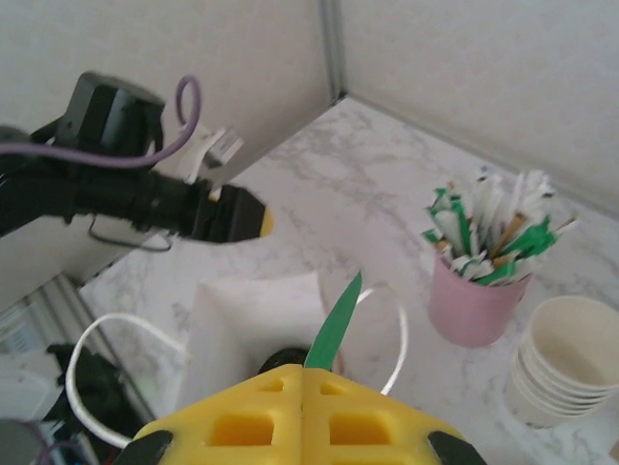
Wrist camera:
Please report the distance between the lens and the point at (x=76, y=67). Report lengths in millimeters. 602
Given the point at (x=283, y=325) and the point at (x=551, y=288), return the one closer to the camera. point at (x=283, y=325)
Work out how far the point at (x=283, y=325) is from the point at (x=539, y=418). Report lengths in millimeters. 294
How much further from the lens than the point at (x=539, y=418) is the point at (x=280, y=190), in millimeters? 363
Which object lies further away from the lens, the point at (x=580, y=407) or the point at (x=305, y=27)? point at (x=305, y=27)
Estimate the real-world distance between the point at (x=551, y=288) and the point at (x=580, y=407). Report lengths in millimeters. 252
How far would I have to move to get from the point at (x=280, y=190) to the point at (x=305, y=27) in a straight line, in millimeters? 355
